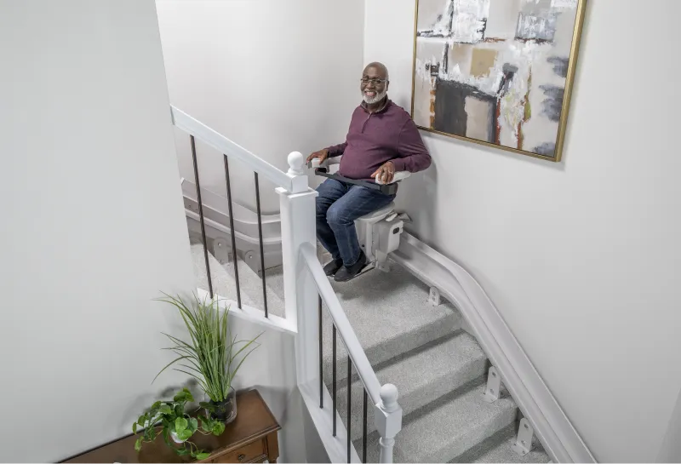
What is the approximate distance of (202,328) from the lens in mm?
1657

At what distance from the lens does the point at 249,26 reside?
252 centimetres

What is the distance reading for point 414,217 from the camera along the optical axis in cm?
282

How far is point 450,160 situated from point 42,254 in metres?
1.86

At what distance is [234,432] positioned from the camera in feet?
5.87

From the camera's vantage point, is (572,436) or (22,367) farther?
(572,436)

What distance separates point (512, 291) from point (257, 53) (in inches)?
72.0

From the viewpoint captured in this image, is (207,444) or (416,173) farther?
(416,173)

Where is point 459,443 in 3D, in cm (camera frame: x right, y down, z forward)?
(55, 99, 220)

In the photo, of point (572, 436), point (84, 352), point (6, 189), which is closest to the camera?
point (6, 189)

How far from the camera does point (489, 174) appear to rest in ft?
7.42

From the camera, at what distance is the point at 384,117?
96.8 inches

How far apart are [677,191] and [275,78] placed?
6.54 ft

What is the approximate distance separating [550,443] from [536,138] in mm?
1356

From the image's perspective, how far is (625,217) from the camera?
1.73 meters

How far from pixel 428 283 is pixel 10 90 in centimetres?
203

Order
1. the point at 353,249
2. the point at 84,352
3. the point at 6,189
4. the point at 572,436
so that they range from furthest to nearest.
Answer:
the point at 353,249 > the point at 572,436 > the point at 84,352 > the point at 6,189

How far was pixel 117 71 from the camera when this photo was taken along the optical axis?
4.49 ft

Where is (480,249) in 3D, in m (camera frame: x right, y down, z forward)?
(0.71, 0.09, 2.40)

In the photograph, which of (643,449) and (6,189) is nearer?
(6,189)

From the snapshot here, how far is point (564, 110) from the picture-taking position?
1.84 meters

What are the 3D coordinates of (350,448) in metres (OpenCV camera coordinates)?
(0.04, 0.87, 1.89)

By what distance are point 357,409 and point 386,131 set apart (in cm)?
137
